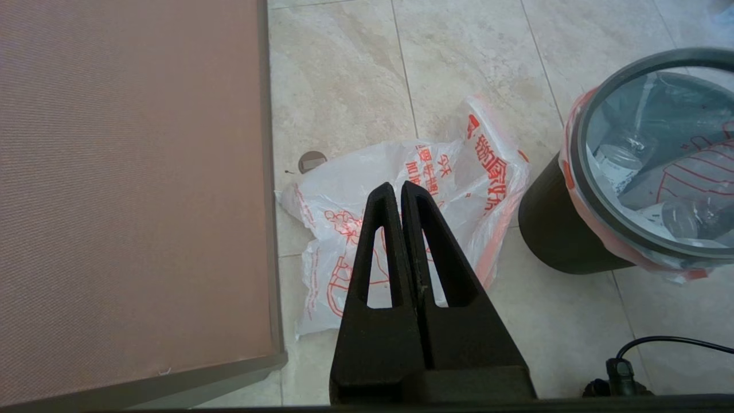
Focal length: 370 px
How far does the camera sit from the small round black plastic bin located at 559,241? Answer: 59.6 centimetres.
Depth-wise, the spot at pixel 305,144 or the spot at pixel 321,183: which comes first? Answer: The spot at pixel 321,183.
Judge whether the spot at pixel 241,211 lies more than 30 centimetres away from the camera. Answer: Yes.
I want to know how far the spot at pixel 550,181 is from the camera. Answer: 58.0 centimetres.
